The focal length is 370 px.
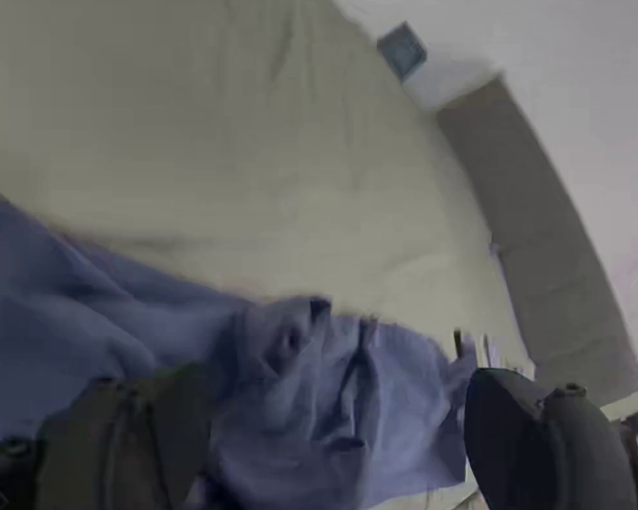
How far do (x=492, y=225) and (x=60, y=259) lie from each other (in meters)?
1.058

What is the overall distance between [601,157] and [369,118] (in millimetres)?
1988

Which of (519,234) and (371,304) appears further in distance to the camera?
(519,234)

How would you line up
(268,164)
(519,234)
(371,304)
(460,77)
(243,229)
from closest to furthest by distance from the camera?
(243,229)
(268,164)
(371,304)
(519,234)
(460,77)

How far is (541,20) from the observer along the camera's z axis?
990mm

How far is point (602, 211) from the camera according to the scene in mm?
2180

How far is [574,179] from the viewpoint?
1912mm

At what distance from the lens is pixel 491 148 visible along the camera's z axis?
3.521 ft

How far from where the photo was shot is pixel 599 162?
1779mm

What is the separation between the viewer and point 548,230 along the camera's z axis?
0.885 meters

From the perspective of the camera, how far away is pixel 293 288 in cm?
29.3

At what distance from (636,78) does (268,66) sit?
1.899 meters

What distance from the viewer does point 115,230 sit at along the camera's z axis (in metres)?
0.182

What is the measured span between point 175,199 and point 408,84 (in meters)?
1.265

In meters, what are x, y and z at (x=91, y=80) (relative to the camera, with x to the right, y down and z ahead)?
(-0.147, -0.105, 0.187)

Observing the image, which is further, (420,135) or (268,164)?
(420,135)

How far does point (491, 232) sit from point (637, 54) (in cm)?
126.4

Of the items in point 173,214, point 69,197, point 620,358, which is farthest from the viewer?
point 620,358

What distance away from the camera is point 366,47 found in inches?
33.82

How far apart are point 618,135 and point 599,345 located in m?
1.615

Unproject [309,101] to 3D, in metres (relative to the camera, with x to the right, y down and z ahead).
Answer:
(-0.014, -0.194, 0.439)

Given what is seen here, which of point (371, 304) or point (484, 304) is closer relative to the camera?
point (371, 304)

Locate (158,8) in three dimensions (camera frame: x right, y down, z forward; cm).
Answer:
(-14.5, -21.0, 25.4)
